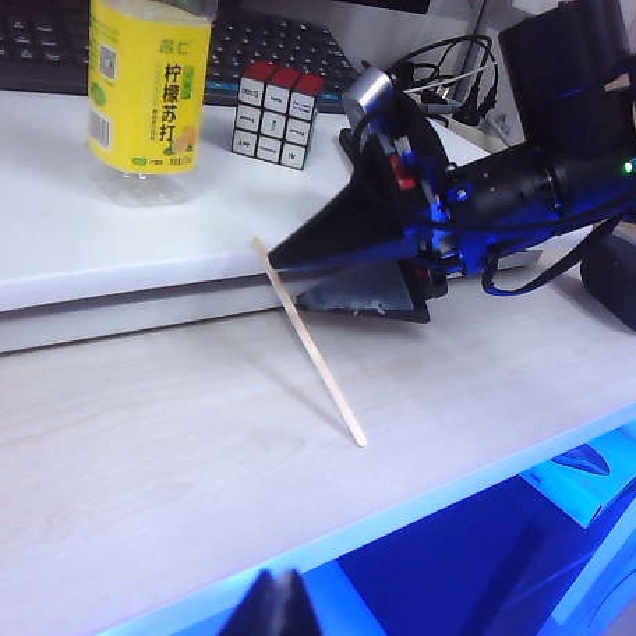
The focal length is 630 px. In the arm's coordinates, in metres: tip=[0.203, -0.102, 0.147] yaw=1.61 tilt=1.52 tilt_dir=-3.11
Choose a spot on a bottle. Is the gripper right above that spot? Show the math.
Bottle: at (148, 45)
Going straight down, the gripper lands: below the picture
Offset right in the picture ≈ -0.101 m
Offset up in the picture ≈ 0.298 m
Picture right, in the arm's axes = (cos(yaw), sin(yaw)) = (cos(1.61), sin(1.61)) = (-0.039, 0.999)
Picture up, in the arm's axes = (-sin(yaw), cos(yaw)) = (-0.999, -0.039)
Move = offset right × picture right + offset up × picture up = -0.101 × (-0.039, 0.999) + 0.298 × (-0.999, -0.039) = (-0.294, -0.113) m
New position = tip + move = (0.203, -0.102) + (-0.294, -0.113) = (-0.091, -0.215) m
Length of the move = √((-0.294)² + (-0.113)²) = 0.315 m
Lined up (within 0.02 m)? 0.315 ≥ 0.02, so no
